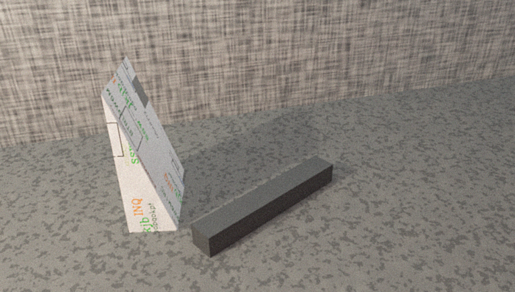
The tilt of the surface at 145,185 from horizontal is 90 degrees.
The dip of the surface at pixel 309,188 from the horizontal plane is 90 degrees.
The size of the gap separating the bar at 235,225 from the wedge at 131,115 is 2.4 centimeters.
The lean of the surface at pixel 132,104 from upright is 18 degrees.
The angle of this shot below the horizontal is 30 degrees.
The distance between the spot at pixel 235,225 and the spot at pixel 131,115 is 12.7 centimeters.
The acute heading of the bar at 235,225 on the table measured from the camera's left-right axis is 43 degrees.
